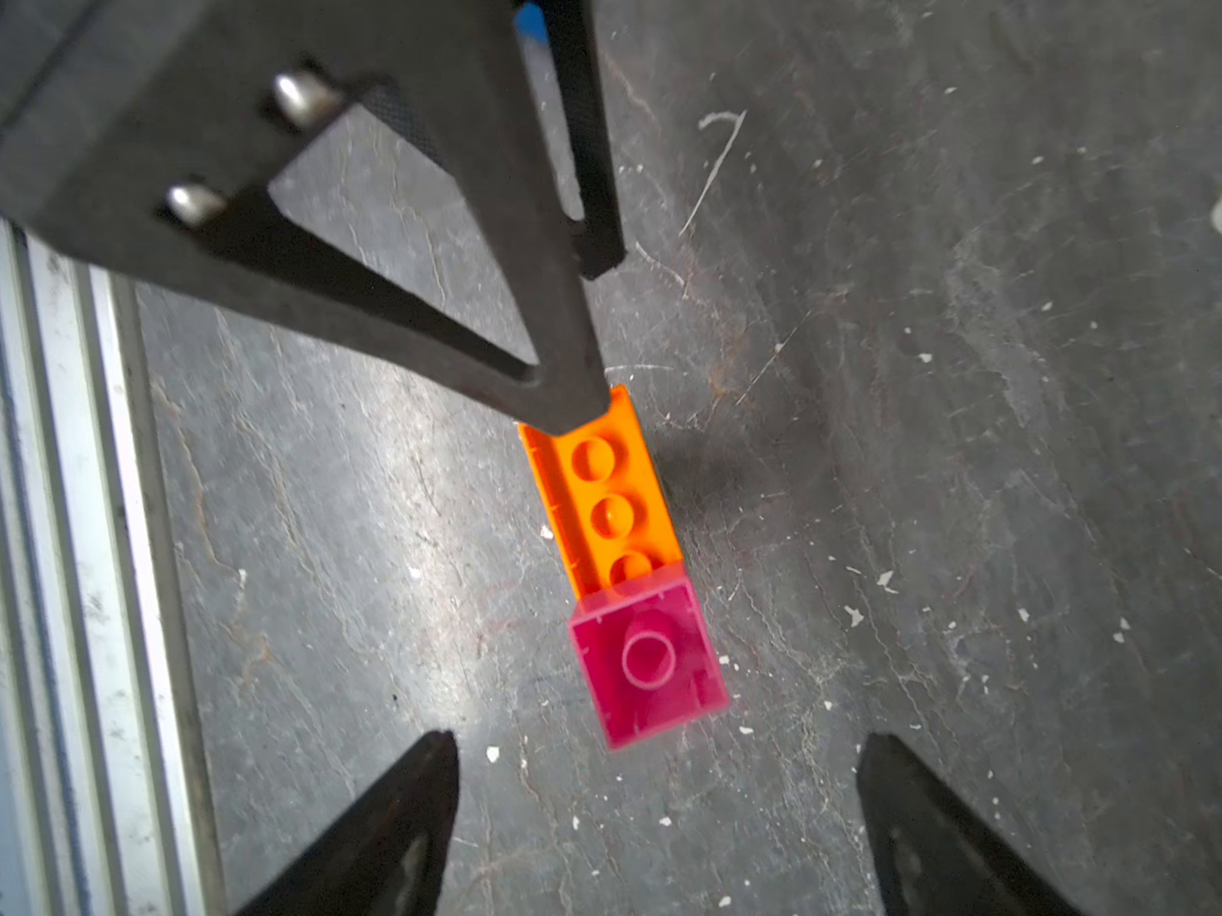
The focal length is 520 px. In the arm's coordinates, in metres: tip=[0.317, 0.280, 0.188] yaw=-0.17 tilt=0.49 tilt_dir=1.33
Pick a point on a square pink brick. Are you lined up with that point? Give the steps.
Square pink brick: at (649, 666)
Going straight down, the gripper lands at: (667, 682)
Gap right in the image ≈ -0.005 m
Gap up in the image ≈ 0.004 m
Image right, in the arm's axes = (cos(yaw), sin(yaw)) = (cos(-0.17), sin(-0.17)) = (0.986, -0.169)
Image up, in the arm's axes = (-sin(yaw), cos(yaw)) = (0.169, 0.986)
Move = gap right * image right + gap up * image up = -0.005 * (0.986, -0.169) + 0.004 * (0.169, 0.986) = (-0.004, 0.005) m
New position = tip + move = (0.317, 0.280) + (-0.004, 0.005) = (0.313, 0.285) m
Length of the move = sqrt((-0.004)^2 + 0.005^2) = 0.006 m
Lined up (within 0.02 m)? 0.006 < 0.02, so yes
